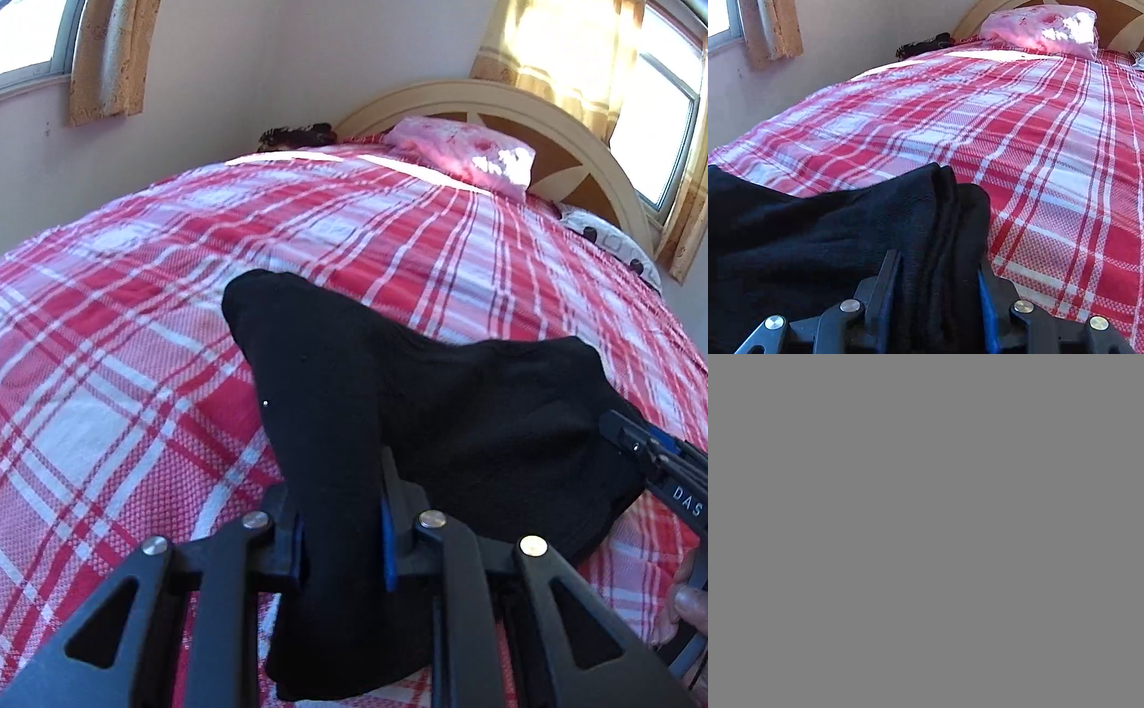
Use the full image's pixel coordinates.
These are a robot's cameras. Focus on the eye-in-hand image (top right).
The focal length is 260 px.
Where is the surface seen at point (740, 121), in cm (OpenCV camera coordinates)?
(-98.9, -30.6, 108.1)

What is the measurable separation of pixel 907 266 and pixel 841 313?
0.047 meters

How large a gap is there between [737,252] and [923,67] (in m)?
0.670

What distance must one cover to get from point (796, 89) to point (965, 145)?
1.393m

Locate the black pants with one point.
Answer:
(806, 237)

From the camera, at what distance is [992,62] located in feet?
2.298

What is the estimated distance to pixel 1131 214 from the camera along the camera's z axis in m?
0.174

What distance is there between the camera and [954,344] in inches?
3.36

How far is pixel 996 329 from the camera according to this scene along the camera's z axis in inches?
2.58

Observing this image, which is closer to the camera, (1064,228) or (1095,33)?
(1064,228)

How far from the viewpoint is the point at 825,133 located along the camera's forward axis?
36.9 cm

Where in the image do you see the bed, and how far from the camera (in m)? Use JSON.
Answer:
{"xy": [1099, 194], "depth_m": 0.199}

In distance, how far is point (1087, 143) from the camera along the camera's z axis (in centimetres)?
27.5

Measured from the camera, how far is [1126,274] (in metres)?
0.129

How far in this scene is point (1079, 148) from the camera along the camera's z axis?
0.264 meters

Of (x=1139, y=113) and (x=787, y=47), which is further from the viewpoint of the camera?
(x=787, y=47)

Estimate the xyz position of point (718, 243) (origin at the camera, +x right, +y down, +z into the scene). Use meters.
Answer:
(-0.169, 0.052, 0.153)

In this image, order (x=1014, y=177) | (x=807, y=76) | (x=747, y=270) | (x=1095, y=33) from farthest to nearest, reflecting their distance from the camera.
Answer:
(x=807, y=76) → (x=1095, y=33) → (x=1014, y=177) → (x=747, y=270)

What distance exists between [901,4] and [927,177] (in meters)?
1.957
